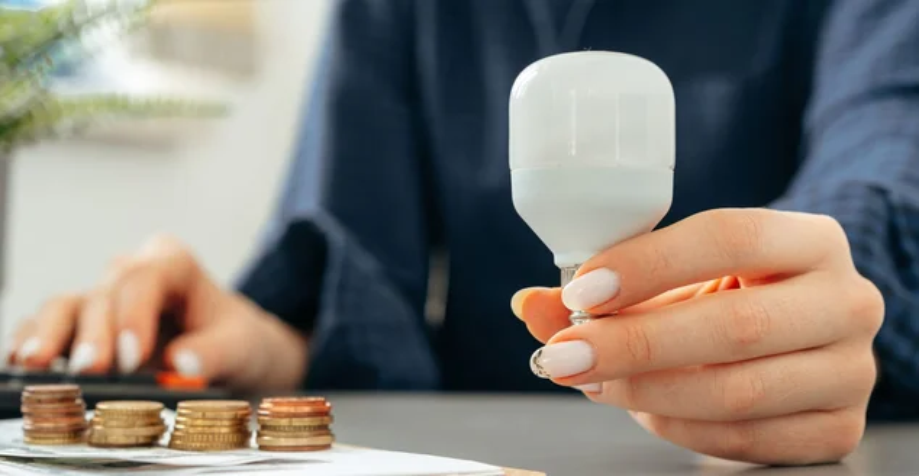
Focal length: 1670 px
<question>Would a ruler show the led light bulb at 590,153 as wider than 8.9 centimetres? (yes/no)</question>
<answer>No.</answer>
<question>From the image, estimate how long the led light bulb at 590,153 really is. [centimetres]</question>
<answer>7.6 centimetres.</answer>
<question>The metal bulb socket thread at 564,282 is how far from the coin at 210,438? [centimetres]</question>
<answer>11.8 centimetres.</answer>
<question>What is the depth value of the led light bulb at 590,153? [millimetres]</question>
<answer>457 millimetres.</answer>
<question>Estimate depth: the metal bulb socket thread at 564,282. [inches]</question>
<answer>19.5 inches.</answer>
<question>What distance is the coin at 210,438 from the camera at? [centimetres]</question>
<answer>50.8 centimetres.</answer>
